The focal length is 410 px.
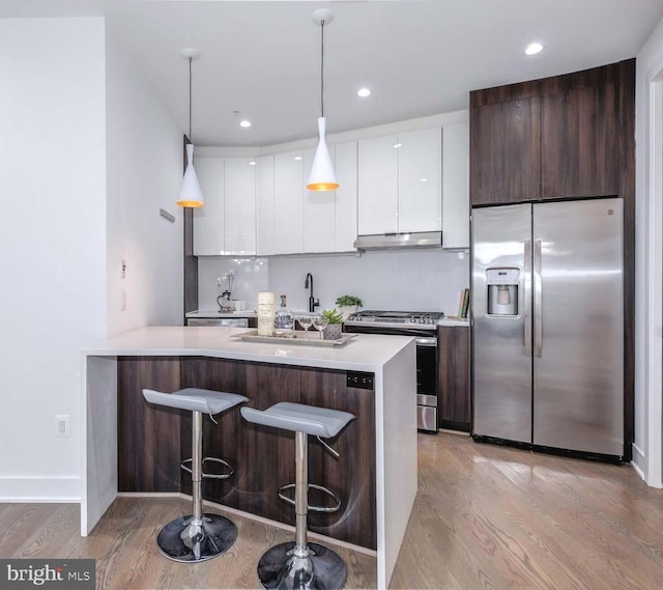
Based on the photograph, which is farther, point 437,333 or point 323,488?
point 437,333

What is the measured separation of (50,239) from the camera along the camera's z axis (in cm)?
236

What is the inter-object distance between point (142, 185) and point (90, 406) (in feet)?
5.22

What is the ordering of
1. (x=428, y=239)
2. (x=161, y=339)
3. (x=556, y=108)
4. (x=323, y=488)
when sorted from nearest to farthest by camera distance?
(x=323, y=488) < (x=161, y=339) < (x=556, y=108) < (x=428, y=239)

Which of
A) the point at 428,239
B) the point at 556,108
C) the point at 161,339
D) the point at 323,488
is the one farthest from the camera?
the point at 428,239

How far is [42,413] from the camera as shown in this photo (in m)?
2.38

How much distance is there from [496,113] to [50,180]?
309cm

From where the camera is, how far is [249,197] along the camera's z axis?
4410 mm

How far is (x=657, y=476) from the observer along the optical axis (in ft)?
8.20

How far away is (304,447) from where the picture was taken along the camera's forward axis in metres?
1.66

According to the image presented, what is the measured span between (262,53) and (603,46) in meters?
2.20

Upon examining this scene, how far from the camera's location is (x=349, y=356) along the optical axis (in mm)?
1778

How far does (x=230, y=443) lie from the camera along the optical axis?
225cm

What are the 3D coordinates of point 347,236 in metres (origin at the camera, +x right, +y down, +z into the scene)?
(0.16, -0.57, 4.05)

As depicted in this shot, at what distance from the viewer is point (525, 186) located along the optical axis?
3062 millimetres

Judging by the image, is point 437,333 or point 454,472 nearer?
point 454,472

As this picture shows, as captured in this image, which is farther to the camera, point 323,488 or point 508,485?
point 508,485

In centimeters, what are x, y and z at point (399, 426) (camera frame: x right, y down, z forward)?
(31, 61, 190)

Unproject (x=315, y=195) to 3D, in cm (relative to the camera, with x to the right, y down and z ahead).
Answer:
(-16, -101, 418)

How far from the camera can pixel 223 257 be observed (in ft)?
15.2

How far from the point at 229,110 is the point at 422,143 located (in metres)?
1.73

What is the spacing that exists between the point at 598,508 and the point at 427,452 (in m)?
1.09

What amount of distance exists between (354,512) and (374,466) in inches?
10.1
